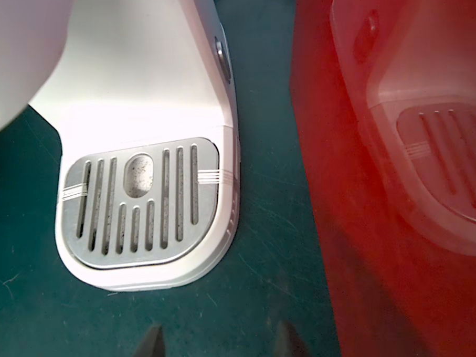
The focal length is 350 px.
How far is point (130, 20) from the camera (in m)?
0.169
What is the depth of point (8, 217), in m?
0.260
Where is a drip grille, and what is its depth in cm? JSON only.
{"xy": [145, 202], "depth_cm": 21.7}
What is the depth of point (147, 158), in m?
0.231
